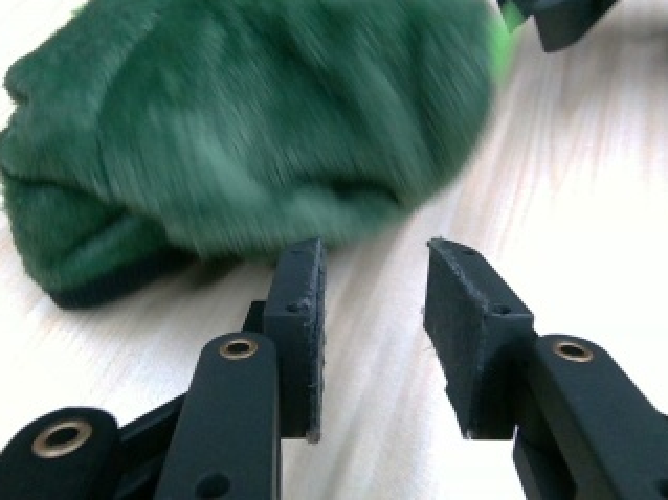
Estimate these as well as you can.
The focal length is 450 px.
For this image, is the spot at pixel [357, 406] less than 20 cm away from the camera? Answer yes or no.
Yes.
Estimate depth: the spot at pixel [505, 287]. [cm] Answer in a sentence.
From where the picture was taken, the spot at pixel [505, 287] is about 8.1 cm away.
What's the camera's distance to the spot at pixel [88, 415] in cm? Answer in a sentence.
In camera coordinates, the spot at pixel [88, 415] has a depth of 5.9 cm.
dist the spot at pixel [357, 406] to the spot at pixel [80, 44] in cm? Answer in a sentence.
Measured point to point, the spot at pixel [357, 406] and the spot at pixel [80, 44] are 13.9 cm apart.
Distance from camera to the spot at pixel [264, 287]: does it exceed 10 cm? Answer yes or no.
Yes.
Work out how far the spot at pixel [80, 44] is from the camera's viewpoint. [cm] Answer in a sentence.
Along the camera's viewing axis, the spot at pixel [80, 44] is 13.6 cm out.
